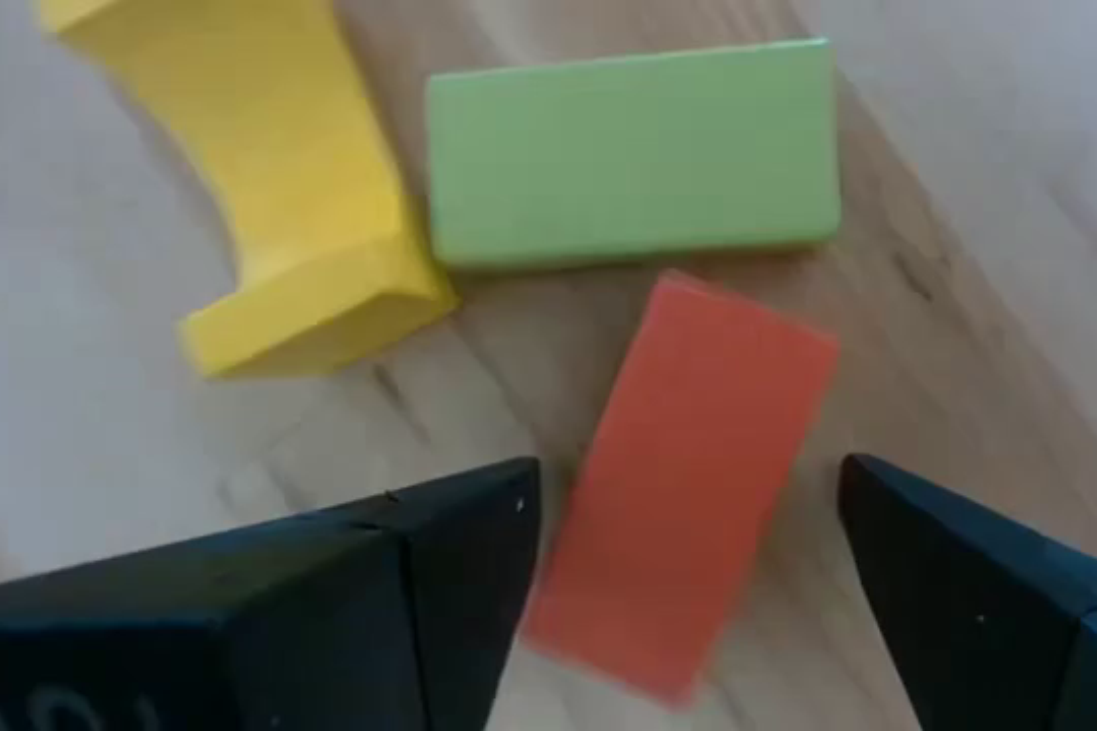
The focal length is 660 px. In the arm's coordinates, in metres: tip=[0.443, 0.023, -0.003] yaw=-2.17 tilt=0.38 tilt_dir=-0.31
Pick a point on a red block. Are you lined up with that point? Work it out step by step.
Red block: pixel (683, 484)
Going straight down, the gripper lands at: (692, 487)
Offset right in the picture ≈ -0.001 m
Offset up in the picture ≈ 0.003 m
Picture right, in the arm's axes = (cos(yaw), sin(yaw)) = (cos(-2.17), sin(-2.17)) = (-0.564, -0.826)
Picture up, in the arm's axes = (-sin(yaw), cos(yaw)) = (0.826, -0.564)
Move = offset right × picture right + offset up × picture up = -0.001 × (-0.564, -0.826) + 0.003 × (0.826, -0.564) = (0.003, -0.001) m
Goal = tip + move = (0.443, 0.023) + (0.003, -0.001) = (0.446, 0.022) m
Distance to move = √(0.003² + (-0.001)²) = 0.003 m
Lined up (within 0.02 m)? 0.003 < 0.02, so yes
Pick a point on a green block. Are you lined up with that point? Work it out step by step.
Green block: pixel (630, 153)
Going straight down, the gripper lands at: (692, 487)
Offset right in the picture ≈ -0.008 m
Offset up in the picture ≈ 0.050 m
Picture right, in the arm's axes = (cos(yaw), sin(yaw)) = (cos(-2.17), sin(-2.17)) = (-0.564, -0.826)
Picture up, in the arm's axes = (-sin(yaw), cos(yaw)) = (0.826, -0.564)
Move = offset right × picture right + offset up × picture up = -0.008 × (-0.564, -0.826) + 0.050 × (0.826, -0.564) = (0.046, -0.022) m
Goal = tip + move = (0.443, 0.023) + (0.046, -0.022) = (0.489, 0.001) m
Distance to move = √(0.046² + (-0.022)²) = 0.051 m
Lined up (within 0.02 m)? 0.051 ≥ 0.02, so no
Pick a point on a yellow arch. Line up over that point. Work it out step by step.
Yellow arch: pixel (285, 177)
Going straight down, the gripper lands at: (692, 487)
Offset right in the picture ≈ -0.056 m
Offset up in the picture ≈ 0.047 m
Picture right, in the arm's axes = (cos(yaw), sin(yaw)) = (cos(-2.17), sin(-2.17)) = (-0.564, -0.826)
Picture up, in the arm's axes = (-sin(yaw), cos(yaw)) = (0.826, -0.564)
Move = offset right × picture right + offset up × picture up = -0.056 × (-0.564, -0.826) + 0.047 × (0.826, -0.564) = (0.070, 0.020) m
Goal = tip + move = (0.443, 0.023) + (0.070, 0.020) = (0.513, 0.043) m
Distance to move = √(0.070² + 0.020²) = 0.073 m
Lined up before moving (within 0.02 m)? 0.073 ≥ 0.02, so no
